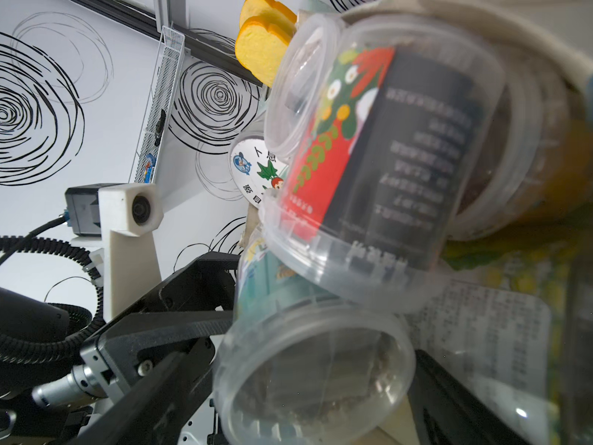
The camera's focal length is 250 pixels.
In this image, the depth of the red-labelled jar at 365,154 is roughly 6.4cm.
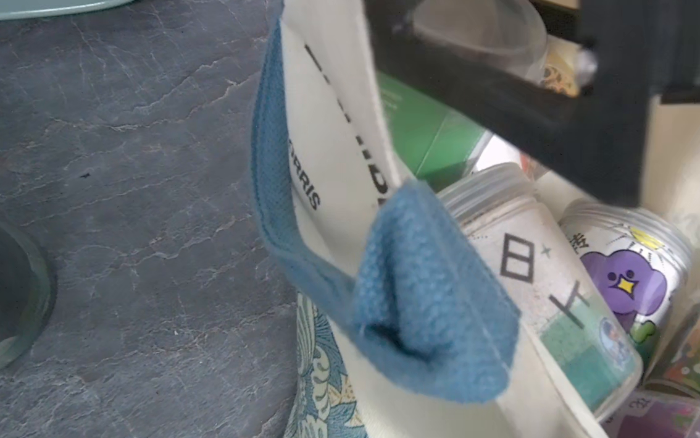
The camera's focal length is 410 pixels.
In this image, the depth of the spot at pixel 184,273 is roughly 27.8cm.
